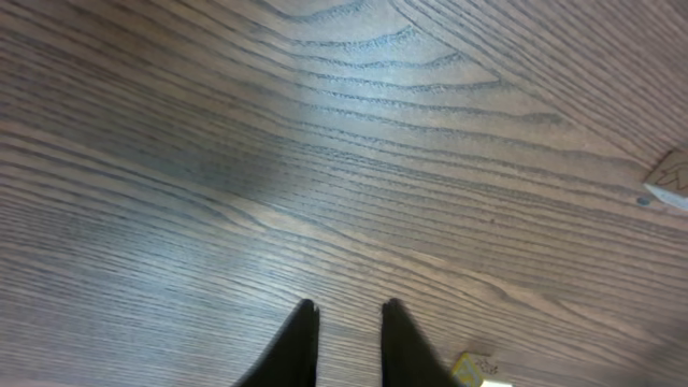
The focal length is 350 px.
Prompt: Tell me whether point (x=38, y=39) is closer to the camera than point (x=481, y=275). Answer yes or no.
Response: yes

Prompt: Can you estimate how far point (x=541, y=183) is from point (x=333, y=125)?
Response: 0.152 m

Prompt: Point (x=333, y=125) or point (x=541, y=183): which one is farther away from the camera?
Response: point (x=541, y=183)

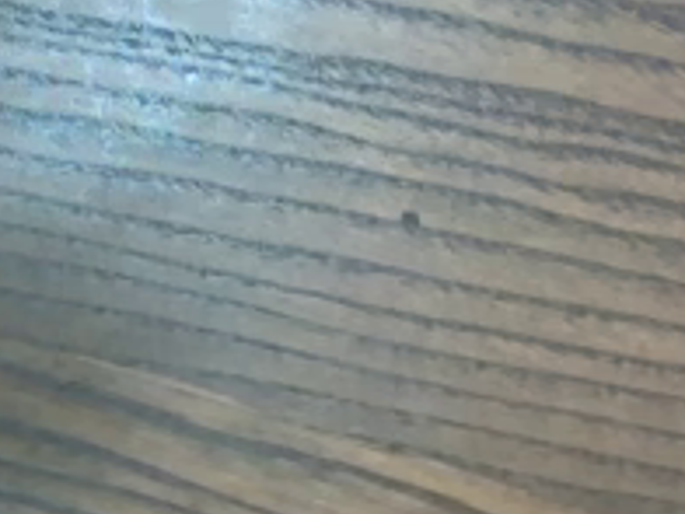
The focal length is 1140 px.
Prompt: Tell me whether point (x=19, y=92) is closer to the camera than point (x=679, y=257). Answer yes or no.
Response: yes

Prompt: Can you estimate how far point (x=679, y=257) is from point (x=375, y=389)?
Response: 0.062 m

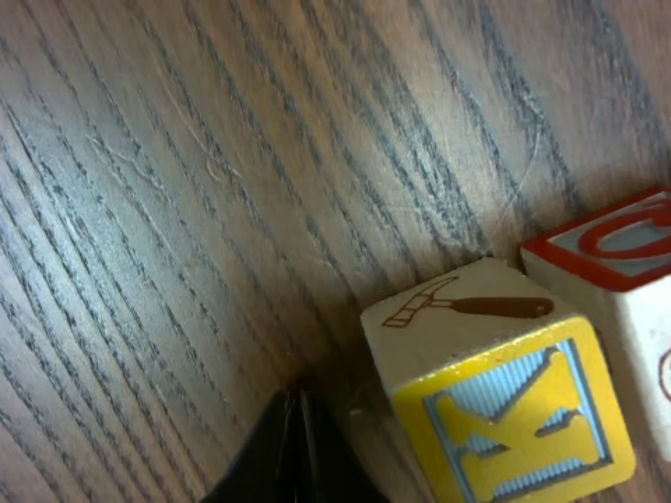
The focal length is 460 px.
Prompt: Tell me whether point (x=580, y=187) is closer to the camera than point (x=643, y=361). Answer yes or no.
Response: no

Prompt: Can you estimate how far point (x=133, y=179) is from point (x=643, y=361)?
Response: 0.089 m

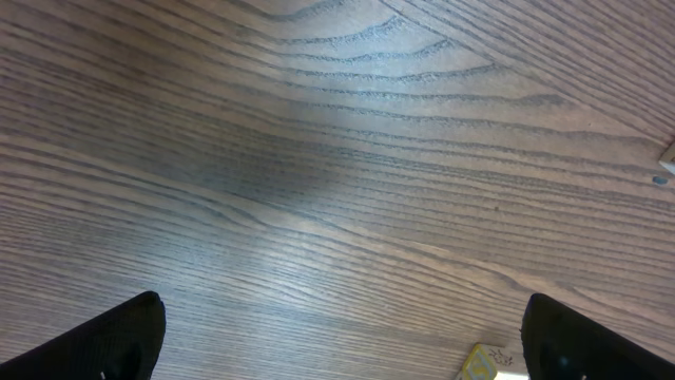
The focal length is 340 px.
Prompt: Can you estimate how far point (x=391, y=173) is from point (x=577, y=128)?
Response: 0.126 m

